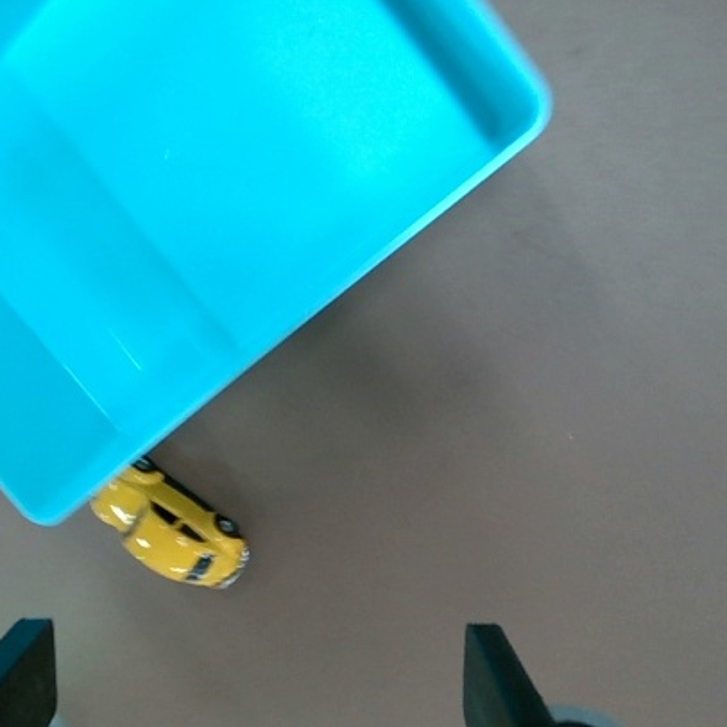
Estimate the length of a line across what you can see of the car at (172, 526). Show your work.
Physical span ≈ 5.2 cm
Endpoints: (145, 564), (195, 496)
Span in pixels = √((195 - 145)² + (564 - 496)²) = 84 px
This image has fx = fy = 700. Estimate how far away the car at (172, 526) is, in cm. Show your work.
Distance from the camera = focal length · physical span / span in pixels = 700 · 5.2 / 84 = 43.3 cm
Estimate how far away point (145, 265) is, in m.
0.423
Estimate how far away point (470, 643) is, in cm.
14.3
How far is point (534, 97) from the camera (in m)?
0.273
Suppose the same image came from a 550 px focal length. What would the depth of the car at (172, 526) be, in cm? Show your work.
Distance from the camera = focal length · physical span / span in pixels = 550 · 5.2 / 84 = 34.0 cm
